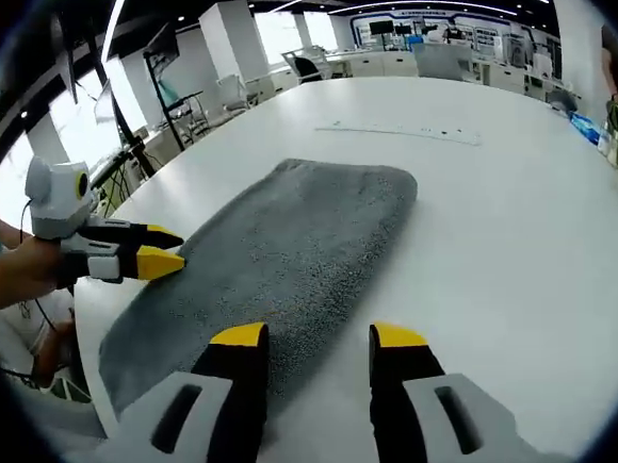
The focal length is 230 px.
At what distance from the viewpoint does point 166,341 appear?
0.437 ft

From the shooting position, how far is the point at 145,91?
2.820 m

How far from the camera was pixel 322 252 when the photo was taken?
0.158 metres

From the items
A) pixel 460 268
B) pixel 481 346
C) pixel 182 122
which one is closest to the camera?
pixel 481 346

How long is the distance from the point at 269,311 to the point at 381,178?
0.150 metres

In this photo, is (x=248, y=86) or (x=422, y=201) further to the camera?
(x=248, y=86)

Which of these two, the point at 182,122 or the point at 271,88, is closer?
the point at 182,122

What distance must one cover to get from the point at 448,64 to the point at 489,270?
2298 millimetres

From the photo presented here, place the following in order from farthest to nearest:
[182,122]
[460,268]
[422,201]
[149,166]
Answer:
[182,122]
[149,166]
[422,201]
[460,268]

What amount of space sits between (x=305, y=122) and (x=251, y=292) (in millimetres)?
408

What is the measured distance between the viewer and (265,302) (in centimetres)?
13.8

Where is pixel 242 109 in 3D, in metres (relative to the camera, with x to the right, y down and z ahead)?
(-0.939, -1.710, 2.723)

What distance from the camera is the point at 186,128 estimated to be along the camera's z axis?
187.1 centimetres

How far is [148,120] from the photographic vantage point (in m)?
3.166

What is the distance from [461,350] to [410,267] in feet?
0.248

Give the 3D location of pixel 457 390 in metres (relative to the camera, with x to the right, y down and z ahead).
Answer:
(0.045, 0.049, 0.044)

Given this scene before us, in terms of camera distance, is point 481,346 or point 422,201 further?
point 422,201

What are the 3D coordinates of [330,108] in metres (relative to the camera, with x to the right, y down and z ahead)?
(0.053, -0.302, 0.491)

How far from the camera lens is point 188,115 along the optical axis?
1.805 m

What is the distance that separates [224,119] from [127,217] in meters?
2.714

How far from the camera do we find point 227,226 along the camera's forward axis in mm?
200

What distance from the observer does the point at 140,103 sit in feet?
9.573

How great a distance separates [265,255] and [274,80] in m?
4.149
